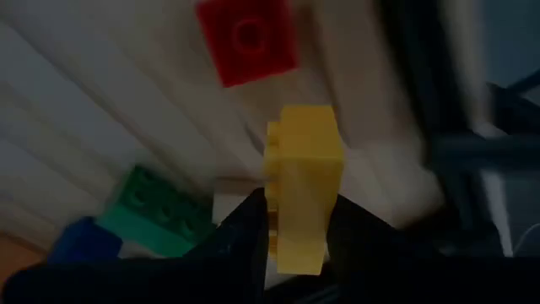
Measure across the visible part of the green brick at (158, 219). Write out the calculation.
Physical size ~ 3.3 cm
Endpoints: (142, 244), (177, 191)
Size in pixels = sqrt((177 - 142)**2 + (244 - 191)**2) = 64 px
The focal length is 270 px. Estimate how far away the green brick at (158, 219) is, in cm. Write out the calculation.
Depth = focal length * physical size / size in pixels = 270 * 3.3 / 64 = 13.9 cm
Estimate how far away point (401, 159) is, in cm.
17.1
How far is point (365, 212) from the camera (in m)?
0.084
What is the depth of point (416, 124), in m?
0.156
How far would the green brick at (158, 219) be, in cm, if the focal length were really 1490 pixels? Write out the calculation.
Depth = focal length * physical size / size in pixels = 1490 * 3.3 / 64 = 76.8 cm
